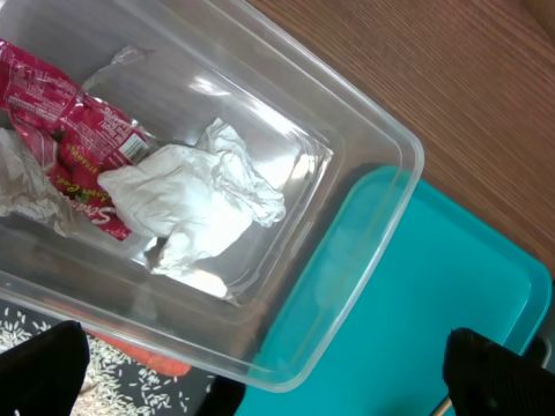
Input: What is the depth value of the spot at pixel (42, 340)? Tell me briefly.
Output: 78 millimeters.
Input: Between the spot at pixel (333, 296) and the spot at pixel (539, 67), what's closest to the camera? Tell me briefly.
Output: Going with the spot at pixel (333, 296).
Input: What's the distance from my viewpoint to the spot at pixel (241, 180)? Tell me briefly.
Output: Around 284 millimeters.
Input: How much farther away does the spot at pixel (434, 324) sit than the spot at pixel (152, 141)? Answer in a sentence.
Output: My estimate is 146 millimeters.
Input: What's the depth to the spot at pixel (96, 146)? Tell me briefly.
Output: 249 millimeters.
